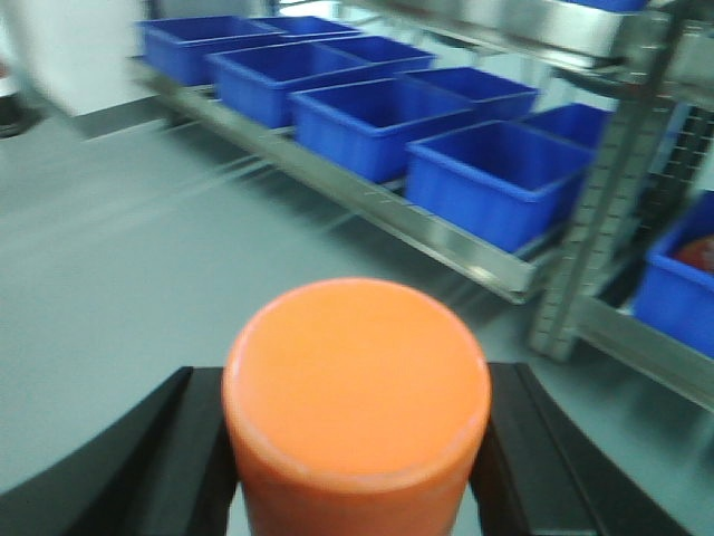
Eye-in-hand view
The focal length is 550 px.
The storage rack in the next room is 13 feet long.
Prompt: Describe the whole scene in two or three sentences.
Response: An orange, rounded object is in the foreground at the bottom of the view, with dark gripper parts on either side of it. Behind it is a smooth grey-green floor. Metal shelving holding rows of blue bins runs along the back and right side.

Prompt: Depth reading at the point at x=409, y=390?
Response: Roughly 10.2 cm

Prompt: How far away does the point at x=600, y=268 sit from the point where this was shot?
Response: Roughly 129.7 cm

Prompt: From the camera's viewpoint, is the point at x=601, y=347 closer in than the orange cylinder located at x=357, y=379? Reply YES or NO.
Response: NO

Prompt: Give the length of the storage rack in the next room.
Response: 13 feet

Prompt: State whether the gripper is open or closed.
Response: Closed around an orange object

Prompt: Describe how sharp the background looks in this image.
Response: Somewhat soft and blurry

